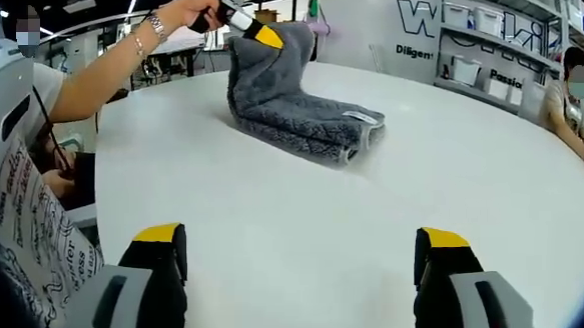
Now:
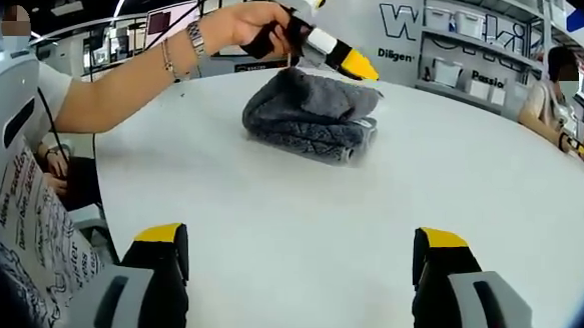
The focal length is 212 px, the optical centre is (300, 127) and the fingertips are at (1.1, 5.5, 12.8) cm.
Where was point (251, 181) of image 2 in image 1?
[248, 178]
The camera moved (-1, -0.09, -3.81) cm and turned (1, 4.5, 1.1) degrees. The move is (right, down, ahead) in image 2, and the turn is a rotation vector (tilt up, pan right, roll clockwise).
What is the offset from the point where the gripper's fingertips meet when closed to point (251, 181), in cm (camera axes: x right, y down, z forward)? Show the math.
Same point in image 1: (248, 178)
Lens distortion: small
Without the rotation = (248, 178) rotated by (-1, -4.5, -1.1) degrees = (231, 184)
Disparity in x = 231 - 251 = -20 px
Pixels from centre = 231 - 300 = -69 px
Depth = (focal length * move right - pixels from centre * move ahead) / disparity = (212 * (-1) - (-69) * (-3.81)) / (-20) = (-212 - 262.89) / (-20) = -474.89 / (-20) = 23.7 cm
Right of the camera ~ -5.7 cm
Down from the camera ~ 6.3 cm
Offset = (right, down, depth) - fingertips = (-5.7, 6.3, 23.7) - (1.1, 5.5, 12.8) = (-6.8, 0.8, 10.9) cm
Between the fingers? no
